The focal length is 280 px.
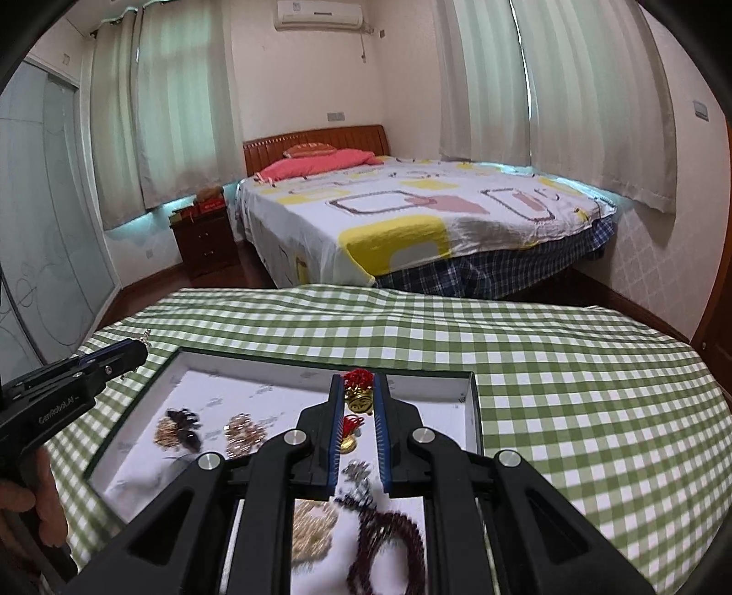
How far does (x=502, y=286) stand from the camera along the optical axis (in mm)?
666

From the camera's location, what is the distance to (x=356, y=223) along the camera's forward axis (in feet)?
1.661

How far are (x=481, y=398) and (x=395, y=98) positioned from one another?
9.054 ft

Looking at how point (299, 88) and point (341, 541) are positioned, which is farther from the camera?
point (299, 88)

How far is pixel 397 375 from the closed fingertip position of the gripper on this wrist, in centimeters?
11.3

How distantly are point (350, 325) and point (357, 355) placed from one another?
47mm

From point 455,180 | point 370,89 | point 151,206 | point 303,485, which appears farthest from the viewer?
point 370,89

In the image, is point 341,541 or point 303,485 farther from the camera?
point 341,541

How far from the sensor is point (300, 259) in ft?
2.131

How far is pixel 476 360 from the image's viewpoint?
0.274 metres

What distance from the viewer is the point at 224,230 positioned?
186.6 cm

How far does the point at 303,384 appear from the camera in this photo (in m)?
0.268

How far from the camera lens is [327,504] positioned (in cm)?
16.8

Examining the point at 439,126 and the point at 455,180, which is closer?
the point at 455,180

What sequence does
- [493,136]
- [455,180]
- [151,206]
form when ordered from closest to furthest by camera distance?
[455,180]
[493,136]
[151,206]

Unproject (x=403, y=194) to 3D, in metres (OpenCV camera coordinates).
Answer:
(0.130, -0.338, 0.734)

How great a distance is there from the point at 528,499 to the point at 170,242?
264.8 centimetres

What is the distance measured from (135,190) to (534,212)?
8.311 ft

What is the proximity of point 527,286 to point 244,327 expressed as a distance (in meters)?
0.782

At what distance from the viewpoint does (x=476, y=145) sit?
1455mm

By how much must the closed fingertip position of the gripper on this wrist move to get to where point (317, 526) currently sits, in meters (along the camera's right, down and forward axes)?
(-0.027, 0.102, 0.015)

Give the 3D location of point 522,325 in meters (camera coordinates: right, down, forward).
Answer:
(0.221, 0.015, 0.328)

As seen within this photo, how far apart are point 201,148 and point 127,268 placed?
124.1cm

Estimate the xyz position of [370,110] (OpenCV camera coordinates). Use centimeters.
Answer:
(13.1, -201.5, 225.3)

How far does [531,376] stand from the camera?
244 millimetres

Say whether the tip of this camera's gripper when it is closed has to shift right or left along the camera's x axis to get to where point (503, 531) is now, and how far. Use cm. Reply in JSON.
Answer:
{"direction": "right", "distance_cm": 3.4}

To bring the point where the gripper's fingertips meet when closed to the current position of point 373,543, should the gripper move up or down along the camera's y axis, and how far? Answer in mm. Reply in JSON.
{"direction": "down", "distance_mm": 109}
